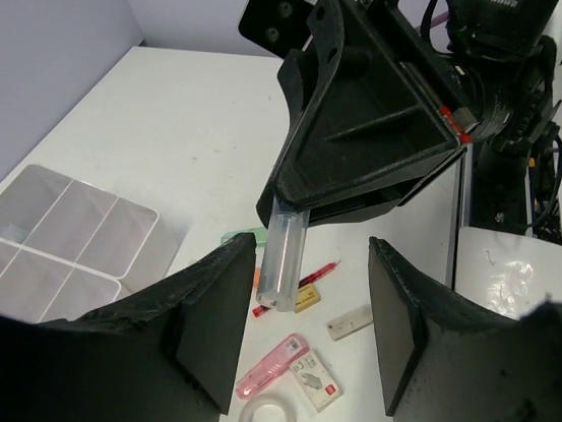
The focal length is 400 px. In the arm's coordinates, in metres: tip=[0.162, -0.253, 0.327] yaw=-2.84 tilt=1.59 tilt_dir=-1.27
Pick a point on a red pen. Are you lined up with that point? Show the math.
Red pen: pixel (328, 268)
Going straight down, the gripper lands at: (309, 246)
Offset right in the picture ≈ -0.015 m (measured in the arm's xy plane; from this camera angle, the point appears right of the landing spot)
Offset up in the picture ≈ 0.172 m (measured in the arm's xy plane; from this camera angle, the point appears below the landing spot)
Picture right, in the arm's axes = (cos(yaw), sin(yaw)) = (cos(-2.84), sin(-2.84)) = (-0.955, -0.297)
Picture up, in the arm's axes = (-sin(yaw), cos(yaw)) = (0.297, -0.955)
Move = offset right × picture right + offset up × picture up = -0.015 × (-0.955, -0.297) + 0.172 × (0.297, -0.955) = (0.065, -0.160) m
Target = tip + move = (0.162, -0.253) + (0.065, -0.160) = (0.227, -0.413) m
Distance to move = √(0.065² + (-0.160)²) = 0.173 m
Lined up (within 0.02 m)? 0.173 ≥ 0.02, so no
